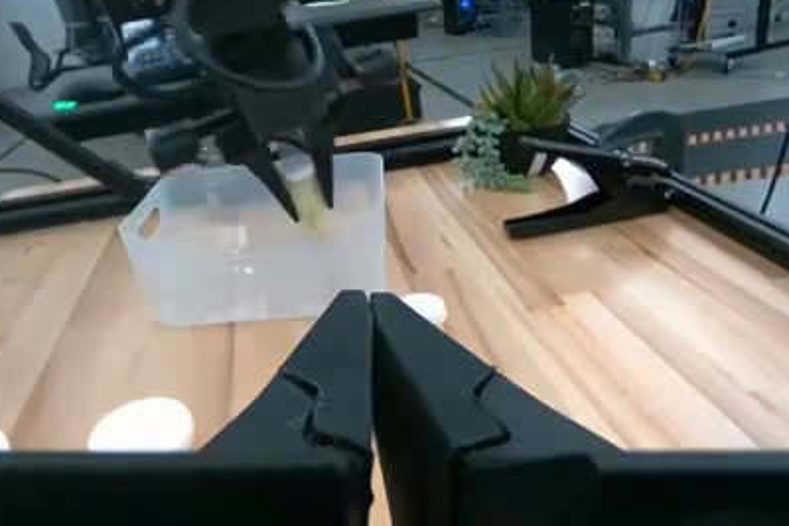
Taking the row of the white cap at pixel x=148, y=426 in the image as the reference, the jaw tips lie above it.
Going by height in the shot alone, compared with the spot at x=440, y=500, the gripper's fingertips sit higher.
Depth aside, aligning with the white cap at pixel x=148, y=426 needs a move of 8 centimeters to the left and 13 centimeters down.
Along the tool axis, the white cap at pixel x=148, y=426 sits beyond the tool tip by 13 centimeters.
